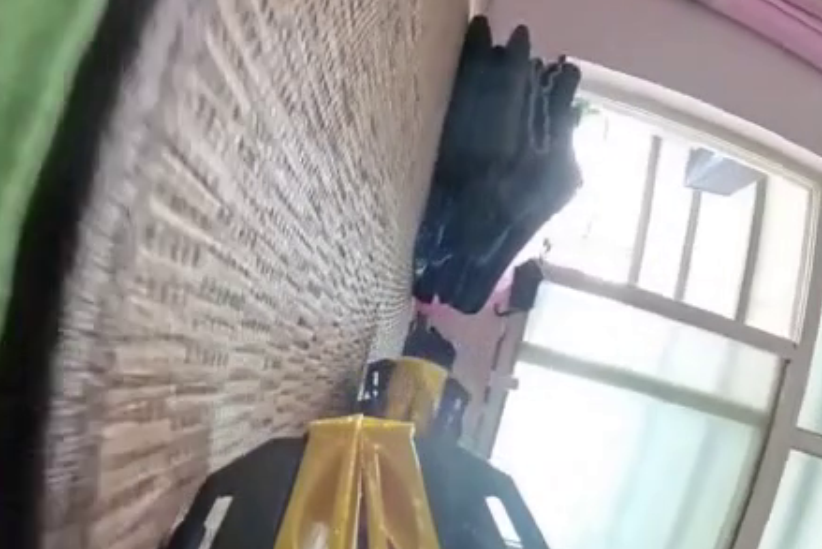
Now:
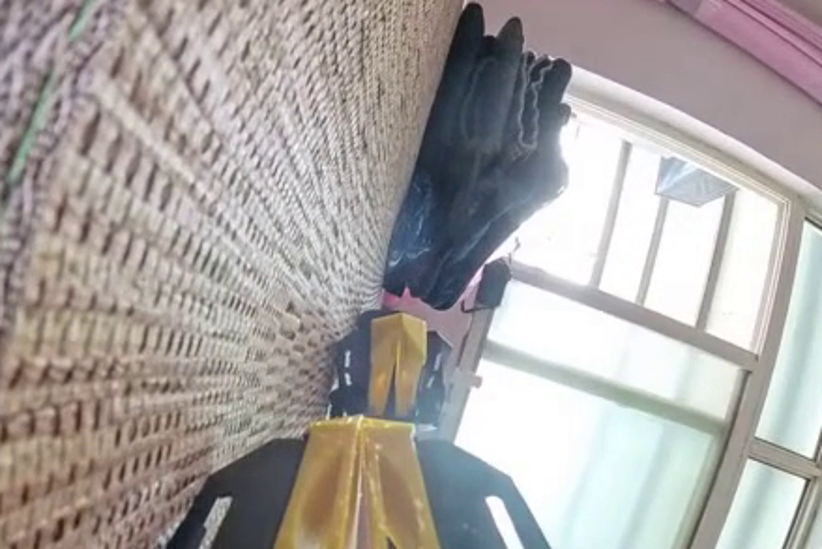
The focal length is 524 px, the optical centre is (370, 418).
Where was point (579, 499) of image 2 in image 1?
[626, 497]
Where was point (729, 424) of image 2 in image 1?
[770, 415]
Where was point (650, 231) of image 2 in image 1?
[685, 224]
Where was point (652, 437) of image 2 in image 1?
[696, 432]
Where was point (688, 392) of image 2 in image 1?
[729, 385]
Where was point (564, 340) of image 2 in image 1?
[603, 338]
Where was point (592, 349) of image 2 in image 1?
[628, 345]
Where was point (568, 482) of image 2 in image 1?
[613, 481]
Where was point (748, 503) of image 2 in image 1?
[792, 494]
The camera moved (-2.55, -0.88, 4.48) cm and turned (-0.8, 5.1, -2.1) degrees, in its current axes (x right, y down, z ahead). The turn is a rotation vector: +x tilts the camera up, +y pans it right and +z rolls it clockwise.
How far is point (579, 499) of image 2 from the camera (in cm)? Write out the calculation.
In image 1: (626, 497)
Lens distortion: too large to triangulate
Depth by eye ≈ 234.7 cm
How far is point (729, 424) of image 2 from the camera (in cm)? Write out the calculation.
In image 1: (770, 415)
Lens distortion: too large to triangulate
Depth by eye ≈ 224.3 cm
